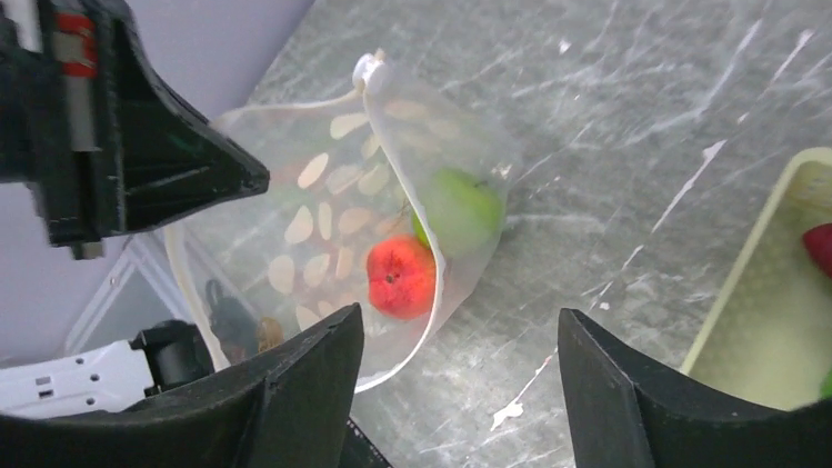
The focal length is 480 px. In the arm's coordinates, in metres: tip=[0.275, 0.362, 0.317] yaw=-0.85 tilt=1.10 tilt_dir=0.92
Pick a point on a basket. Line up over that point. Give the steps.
Basket: pixel (767, 345)
Going straight down, the gripper lands at: (600, 337)
Gap right in the image: about 0.129 m
Gap up in the image: about -0.007 m
Image right, in the arm's axes = (cos(yaw), sin(yaw)) = (cos(-0.85), sin(-0.85)) = (0.660, -0.751)
Image up, in the arm's axes = (-sin(yaw), cos(yaw)) = (0.751, 0.660)
Move = gap right * image right + gap up * image up = 0.129 * (0.660, -0.751) + (-0.007) * (0.751, 0.660) = (0.080, -0.101) m
Goal = tip + move = (0.275, 0.362) + (0.080, -0.101) = (0.355, 0.261) m
Distance to move = sqrt(0.080^2 + (-0.101)^2) = 0.129 m
Already lined up (within 0.02 m)? 0.129 >= 0.02, so no
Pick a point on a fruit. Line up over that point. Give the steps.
Fruit: pixel (400, 261)
Going straight down, the gripper lands at: (600, 337)
Gap right in the image: about -0.161 m
Gap up in the image: about 0.065 m
Image right, in the arm's axes = (cos(yaw), sin(yaw)) = (cos(-0.85), sin(-0.85)) = (0.660, -0.751)
Image up, in the arm's axes = (-sin(yaw), cos(yaw)) = (0.751, 0.660)
Move = gap right * image right + gap up * image up = -0.161 * (0.660, -0.751) + 0.065 * (0.751, 0.660) = (-0.057, 0.164) m
Goal = tip + move = (0.275, 0.362) + (-0.057, 0.164) = (0.218, 0.526) m
Distance to move = sqrt((-0.057)^2 + 0.164^2) = 0.174 m
Already lined up (within 0.02 m)? 0.174 >= 0.02, so no
